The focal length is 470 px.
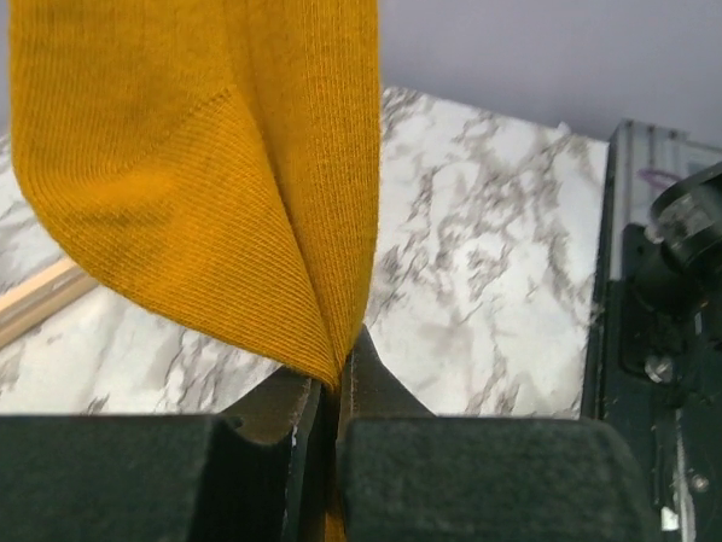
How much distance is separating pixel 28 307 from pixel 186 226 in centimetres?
41.3

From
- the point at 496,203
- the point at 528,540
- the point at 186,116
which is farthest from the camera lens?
the point at 496,203

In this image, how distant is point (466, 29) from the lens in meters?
0.65

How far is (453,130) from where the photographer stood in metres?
0.65

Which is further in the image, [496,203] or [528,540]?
[496,203]

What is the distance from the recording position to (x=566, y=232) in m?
0.54

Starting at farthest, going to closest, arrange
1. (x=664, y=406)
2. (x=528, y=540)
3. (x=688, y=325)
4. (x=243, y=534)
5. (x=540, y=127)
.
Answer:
(x=540, y=127) → (x=688, y=325) → (x=664, y=406) → (x=243, y=534) → (x=528, y=540)

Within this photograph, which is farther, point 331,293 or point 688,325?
point 688,325

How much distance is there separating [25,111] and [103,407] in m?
0.37

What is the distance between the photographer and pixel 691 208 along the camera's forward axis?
1.265 ft

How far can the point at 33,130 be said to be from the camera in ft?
0.29

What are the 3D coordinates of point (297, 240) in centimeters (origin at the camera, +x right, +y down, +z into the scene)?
(-1.4, -0.6, 10.1)

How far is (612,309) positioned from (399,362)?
0.23 meters

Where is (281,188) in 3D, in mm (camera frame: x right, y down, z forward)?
(-17, -18, 102)

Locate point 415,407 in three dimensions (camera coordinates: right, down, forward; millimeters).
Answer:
(10, 24, 84)

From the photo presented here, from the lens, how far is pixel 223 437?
0.04 metres

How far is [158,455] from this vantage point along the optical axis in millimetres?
32

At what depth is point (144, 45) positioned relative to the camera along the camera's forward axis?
0.304 ft

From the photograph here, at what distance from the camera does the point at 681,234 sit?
1.278 feet

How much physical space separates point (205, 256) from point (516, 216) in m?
0.51

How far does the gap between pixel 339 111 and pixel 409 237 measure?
43.5 cm

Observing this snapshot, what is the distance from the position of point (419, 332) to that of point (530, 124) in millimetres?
388

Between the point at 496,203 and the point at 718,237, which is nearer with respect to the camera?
the point at 718,237
